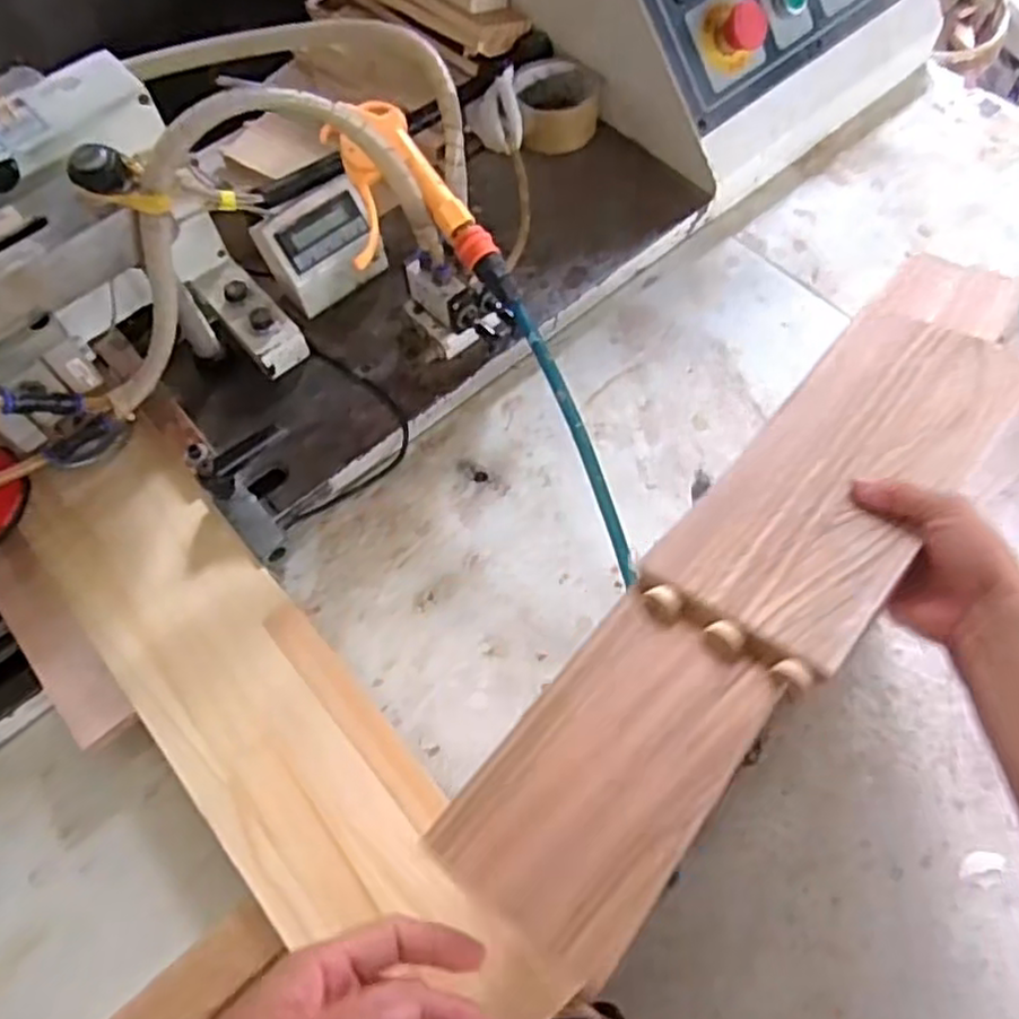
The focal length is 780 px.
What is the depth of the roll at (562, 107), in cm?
75.6
